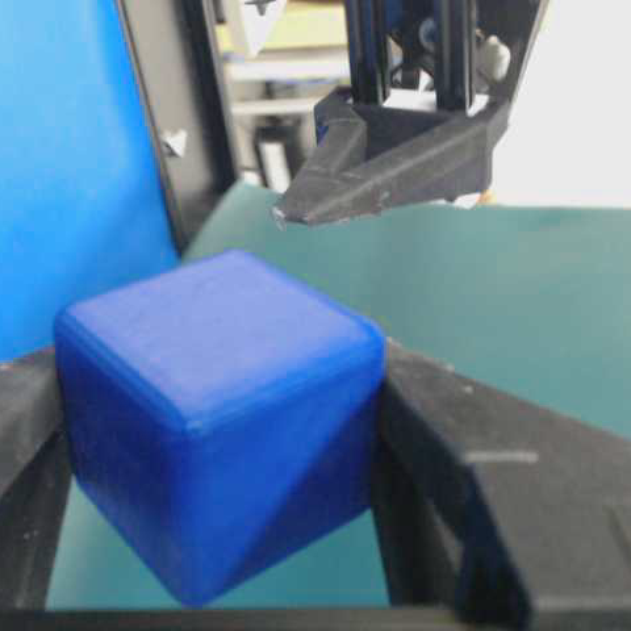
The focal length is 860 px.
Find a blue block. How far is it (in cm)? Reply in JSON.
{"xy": [217, 435], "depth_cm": 11.1}
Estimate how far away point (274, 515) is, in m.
0.127
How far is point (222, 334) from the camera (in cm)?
12.7
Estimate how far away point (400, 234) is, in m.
0.810
